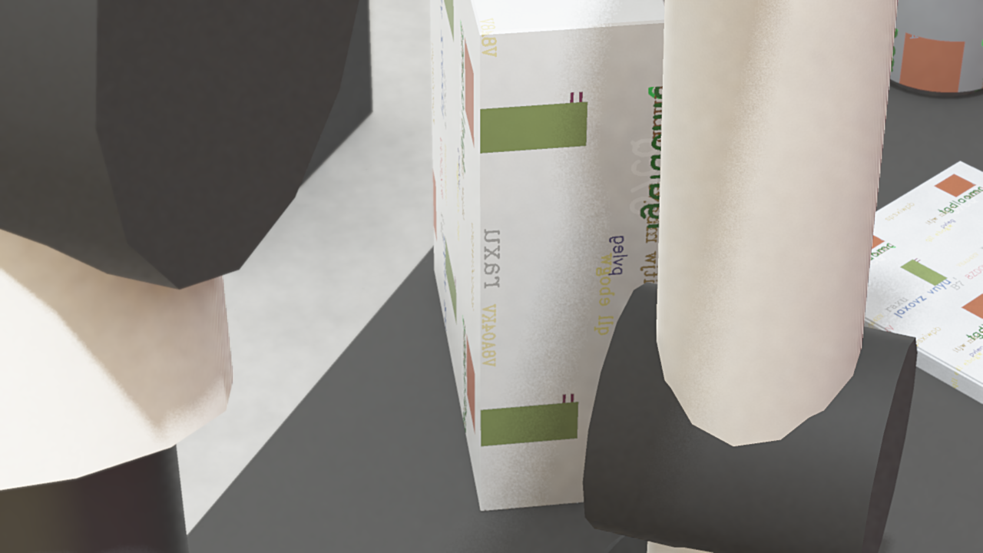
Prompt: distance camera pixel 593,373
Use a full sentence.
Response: The range from the camera to pixel 593,373 is 84.7 cm.

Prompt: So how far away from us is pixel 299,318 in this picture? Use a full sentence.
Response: Seen from the camera, pixel 299,318 lies at a depth of 249.9 cm.

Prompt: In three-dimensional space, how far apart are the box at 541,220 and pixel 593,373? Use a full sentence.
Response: distance from the box at 541,220 to pixel 593,373 is roughly 7.4 cm

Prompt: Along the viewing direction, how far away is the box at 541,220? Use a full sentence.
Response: The image puts the box at 541,220 at a depth of 80.3 cm.

